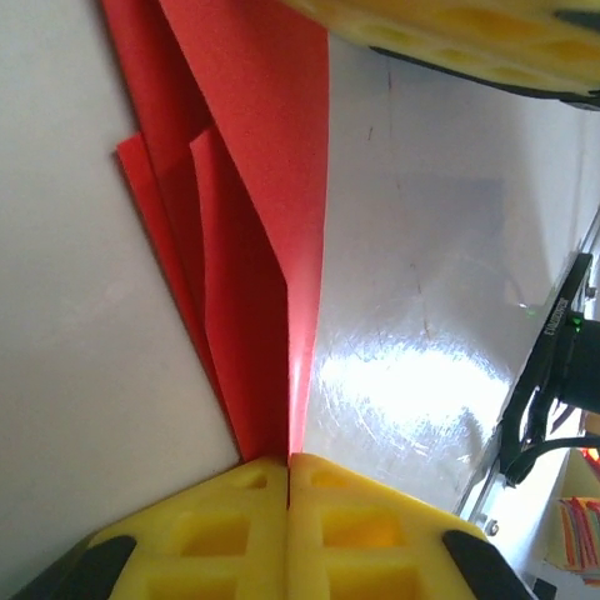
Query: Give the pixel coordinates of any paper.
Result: (256,214)
